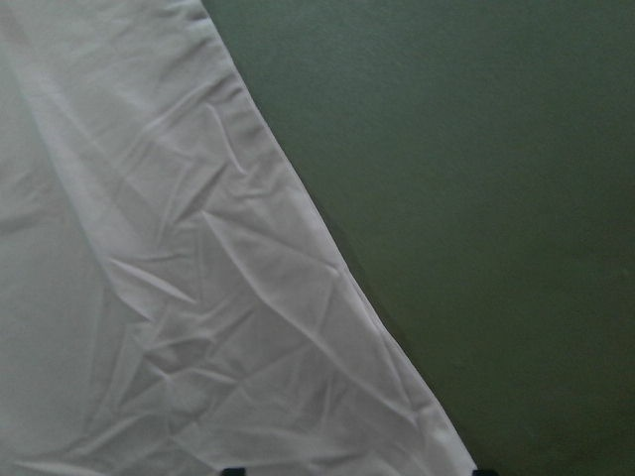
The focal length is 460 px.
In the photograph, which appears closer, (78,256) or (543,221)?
(543,221)

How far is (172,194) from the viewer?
0.785ft

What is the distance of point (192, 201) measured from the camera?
0.776ft

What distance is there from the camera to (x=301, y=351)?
0.212m

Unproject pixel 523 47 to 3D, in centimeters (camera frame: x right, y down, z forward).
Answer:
(9.2, -8.5, 20.6)

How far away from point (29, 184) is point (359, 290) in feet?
0.654

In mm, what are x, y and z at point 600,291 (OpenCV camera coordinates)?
(114, 22, 186)

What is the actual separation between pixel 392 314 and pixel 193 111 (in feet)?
0.483

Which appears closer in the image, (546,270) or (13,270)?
(546,270)

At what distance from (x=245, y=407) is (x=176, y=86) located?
0.170 metres

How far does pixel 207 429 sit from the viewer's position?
0.218 metres

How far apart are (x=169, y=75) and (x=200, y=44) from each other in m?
0.024

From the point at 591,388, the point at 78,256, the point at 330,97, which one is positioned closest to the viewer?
the point at 591,388

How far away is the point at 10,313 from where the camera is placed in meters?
0.251

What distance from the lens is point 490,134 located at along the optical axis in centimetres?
20.5

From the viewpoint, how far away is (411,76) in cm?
21.7

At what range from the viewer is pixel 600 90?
196 mm

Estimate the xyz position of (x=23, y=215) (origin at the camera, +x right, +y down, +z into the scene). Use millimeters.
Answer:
(-166, -12, 258)

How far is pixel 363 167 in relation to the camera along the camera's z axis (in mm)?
217

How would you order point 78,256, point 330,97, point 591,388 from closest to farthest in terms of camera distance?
point 591,388 < point 330,97 < point 78,256

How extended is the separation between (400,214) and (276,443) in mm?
119

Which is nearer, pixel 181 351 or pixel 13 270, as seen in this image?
pixel 181 351

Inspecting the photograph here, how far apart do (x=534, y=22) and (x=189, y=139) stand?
0.175 metres
